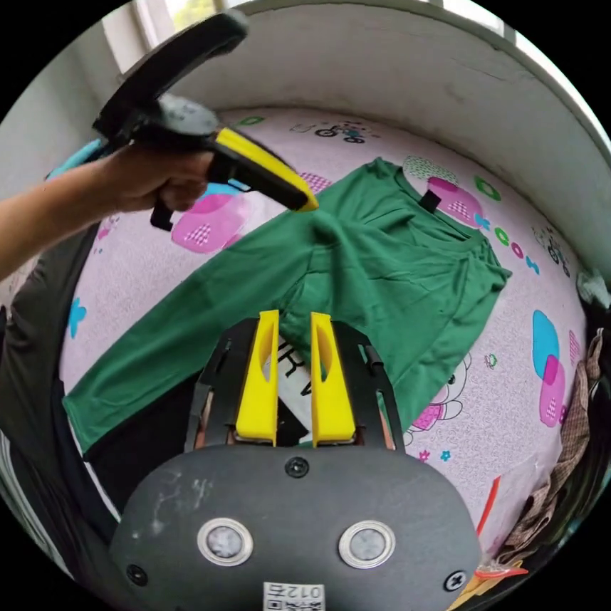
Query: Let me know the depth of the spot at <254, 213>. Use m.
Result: Approx. 0.312 m.
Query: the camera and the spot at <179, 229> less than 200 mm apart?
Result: No.
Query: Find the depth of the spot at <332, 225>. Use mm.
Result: Approx. 270 mm.
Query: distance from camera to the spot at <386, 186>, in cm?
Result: Approx. 32.6 cm.
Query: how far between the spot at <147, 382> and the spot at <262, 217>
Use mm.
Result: Approx. 311 mm.
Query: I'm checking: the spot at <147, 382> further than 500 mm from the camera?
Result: No.
